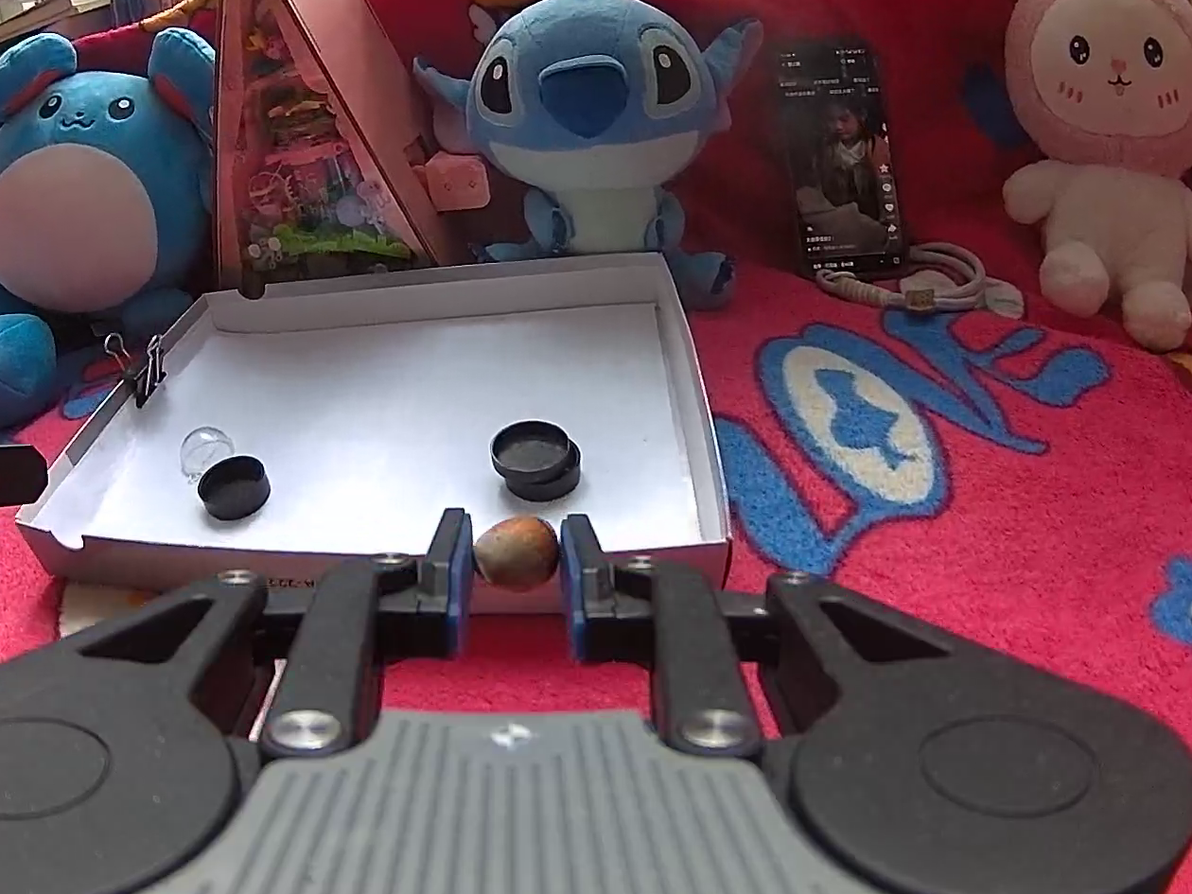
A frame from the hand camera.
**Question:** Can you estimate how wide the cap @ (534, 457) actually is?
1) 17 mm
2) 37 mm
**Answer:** 2) 37 mm

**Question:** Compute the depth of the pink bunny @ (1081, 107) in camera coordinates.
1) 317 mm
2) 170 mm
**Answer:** 1) 317 mm

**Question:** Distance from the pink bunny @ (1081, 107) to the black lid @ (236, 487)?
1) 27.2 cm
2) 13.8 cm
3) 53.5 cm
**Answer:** 3) 53.5 cm

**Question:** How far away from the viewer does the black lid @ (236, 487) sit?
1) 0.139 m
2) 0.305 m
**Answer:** 2) 0.305 m

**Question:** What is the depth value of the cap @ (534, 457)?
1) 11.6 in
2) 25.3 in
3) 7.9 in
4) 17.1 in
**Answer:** 1) 11.6 in

